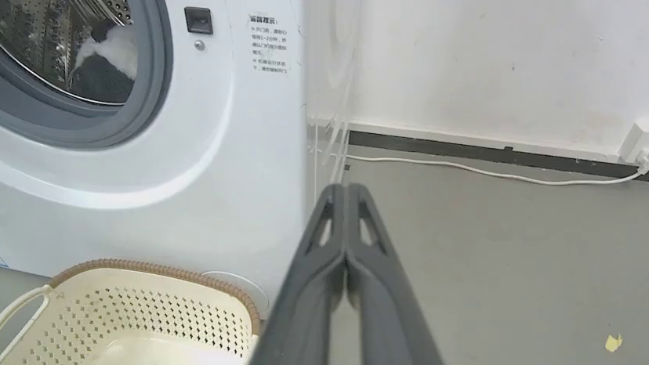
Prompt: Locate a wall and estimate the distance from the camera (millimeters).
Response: x=541, y=12, 720 mm

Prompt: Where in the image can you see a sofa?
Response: no sofa in this image

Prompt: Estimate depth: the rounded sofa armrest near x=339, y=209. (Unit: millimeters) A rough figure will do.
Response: not in this picture

